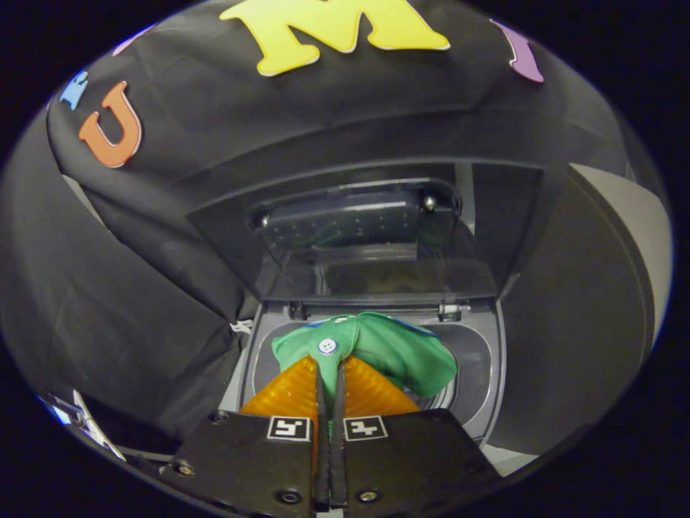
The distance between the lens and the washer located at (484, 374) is 19.9 cm.
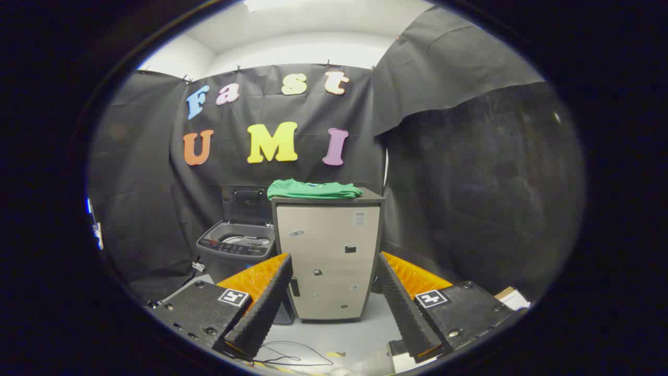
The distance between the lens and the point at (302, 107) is 105.2 cm.
